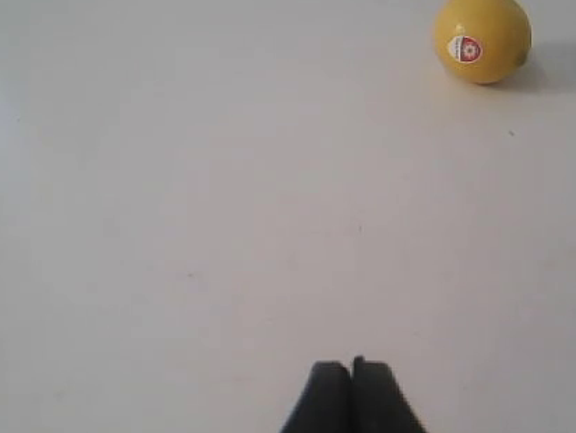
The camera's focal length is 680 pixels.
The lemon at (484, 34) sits 40.7cm from the camera.
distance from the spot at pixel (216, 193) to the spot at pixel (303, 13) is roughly 23.2cm
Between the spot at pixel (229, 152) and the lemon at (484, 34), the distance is 16.8cm.
